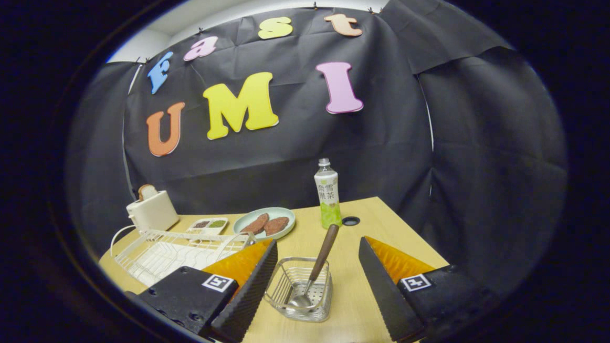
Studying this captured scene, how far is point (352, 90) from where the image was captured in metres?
0.652

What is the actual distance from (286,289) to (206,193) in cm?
69.0

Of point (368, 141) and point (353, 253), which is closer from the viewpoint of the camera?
point (353, 253)

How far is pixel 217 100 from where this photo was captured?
65.1 cm

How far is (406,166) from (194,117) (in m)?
1.058

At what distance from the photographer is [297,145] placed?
701 millimetres

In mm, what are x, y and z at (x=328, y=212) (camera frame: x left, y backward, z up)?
(-60, -428, -123)

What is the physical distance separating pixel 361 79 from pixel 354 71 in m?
0.058

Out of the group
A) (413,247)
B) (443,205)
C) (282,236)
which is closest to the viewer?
(413,247)

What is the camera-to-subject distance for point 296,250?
0.356 metres

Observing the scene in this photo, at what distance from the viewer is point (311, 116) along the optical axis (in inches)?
26.85

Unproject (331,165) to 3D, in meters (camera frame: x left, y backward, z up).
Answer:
(-0.113, -0.716, 0.028)

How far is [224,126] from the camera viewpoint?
684 millimetres

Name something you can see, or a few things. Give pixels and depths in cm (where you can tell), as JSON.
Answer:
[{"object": "small white tray", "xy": [208, 225], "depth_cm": 52.1}, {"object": "pale green plate", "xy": [284, 214], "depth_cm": 56.5}, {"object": "small wire basket", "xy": [294, 276]}, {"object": "spoon", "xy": [315, 270], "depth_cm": 18.3}, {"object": "cream toaster", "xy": [152, 209]}, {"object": "wooden table", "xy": [399, 239], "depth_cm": 31.1}]

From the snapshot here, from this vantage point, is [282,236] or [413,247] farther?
[282,236]

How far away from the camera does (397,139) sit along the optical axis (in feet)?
2.220

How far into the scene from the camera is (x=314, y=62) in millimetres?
639

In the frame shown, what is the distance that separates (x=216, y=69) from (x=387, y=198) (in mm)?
1139
